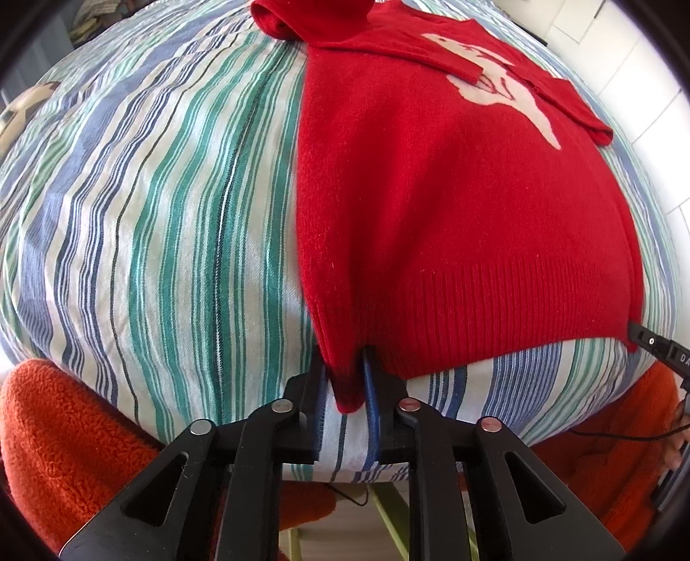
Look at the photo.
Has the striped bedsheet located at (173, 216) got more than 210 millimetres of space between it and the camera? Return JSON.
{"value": false}
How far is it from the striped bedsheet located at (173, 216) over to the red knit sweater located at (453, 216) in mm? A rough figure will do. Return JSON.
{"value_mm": 130}
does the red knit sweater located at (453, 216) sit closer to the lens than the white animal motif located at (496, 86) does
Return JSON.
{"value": true}
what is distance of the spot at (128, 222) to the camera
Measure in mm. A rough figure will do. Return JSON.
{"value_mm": 100}
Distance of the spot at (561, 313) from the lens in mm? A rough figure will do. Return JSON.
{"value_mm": 106}
